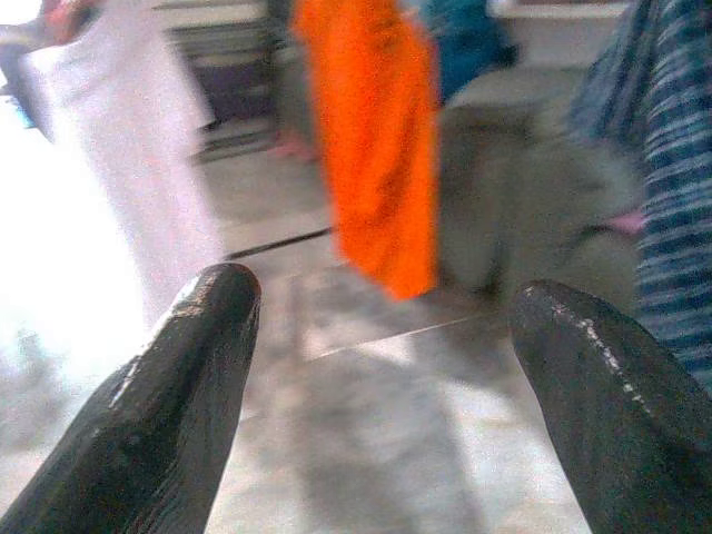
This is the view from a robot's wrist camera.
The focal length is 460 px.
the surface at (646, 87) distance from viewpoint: 13 in
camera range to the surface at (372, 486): 31 in
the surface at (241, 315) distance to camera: 3 in
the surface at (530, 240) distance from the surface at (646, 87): 21 in
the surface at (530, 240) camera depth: 33 in
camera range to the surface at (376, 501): 31 in
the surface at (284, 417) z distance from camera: 35 in
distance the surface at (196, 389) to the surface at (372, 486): 33 in
